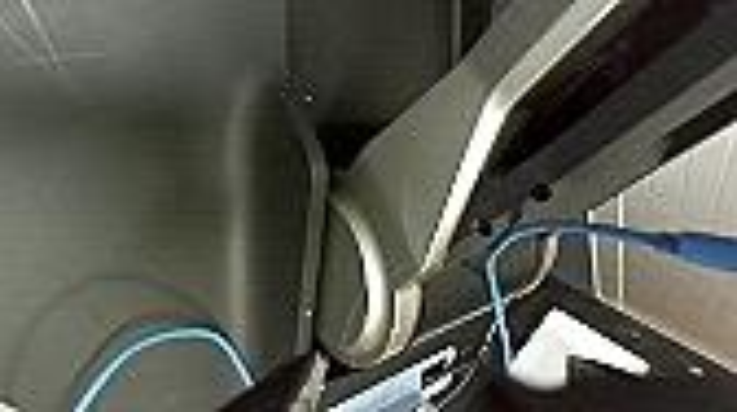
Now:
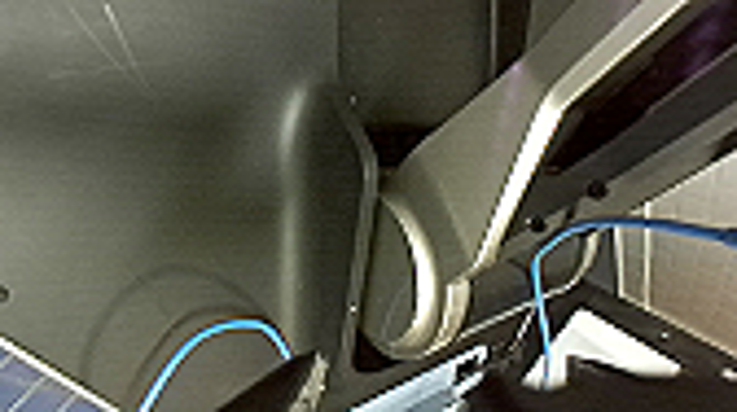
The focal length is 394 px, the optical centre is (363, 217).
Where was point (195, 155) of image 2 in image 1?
[129, 155]
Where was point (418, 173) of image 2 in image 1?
[367, 173]
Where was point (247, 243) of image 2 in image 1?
[192, 247]
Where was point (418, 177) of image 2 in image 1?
[367, 178]
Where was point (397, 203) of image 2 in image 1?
[347, 206]
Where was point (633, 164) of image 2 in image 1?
[575, 165]
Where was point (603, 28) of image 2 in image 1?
[542, 24]
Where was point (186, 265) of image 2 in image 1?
[123, 271]
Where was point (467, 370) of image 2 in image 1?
[432, 374]
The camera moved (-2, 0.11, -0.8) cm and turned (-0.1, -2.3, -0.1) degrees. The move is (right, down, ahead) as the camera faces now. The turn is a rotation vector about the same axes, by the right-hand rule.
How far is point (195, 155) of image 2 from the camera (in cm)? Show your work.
In image 1: (129, 155)
Lens distortion: small
Corrected for the turn = (129, 155) rotated by (0.1, 2.3, 0.1) degrees = (150, 155)
Parallax in x = 150 - 195 = -45 px
Pixels from centre = 150 - 363 = -213 px
Depth = (focal length * move right - pixels from centre * move ahead) / parallax = (394 * (-2) - (-213) * (-0.8)) / (-45) = (-788 - 170.4) / (-45) = -958.4 / (-45) = 21.3 cm
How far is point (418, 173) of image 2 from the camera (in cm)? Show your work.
In image 1: (367, 173)
Lens distortion: small
Corrected for the turn = (367, 173) rotated by (0.1, 2.3, 0.1) degrees = (383, 172)
Parallax in x = 383 - 418 = -35 px
Pixels from centre = 383 - 363 = 20 px
Depth = (focal length * move right - pixels from centre * move ahead) / parallax = (394 * (-2) - 20 * (-0.8)) / (-35) = (-788 - (-16)) / (-35) = -772 / (-35) = 22.1 cm
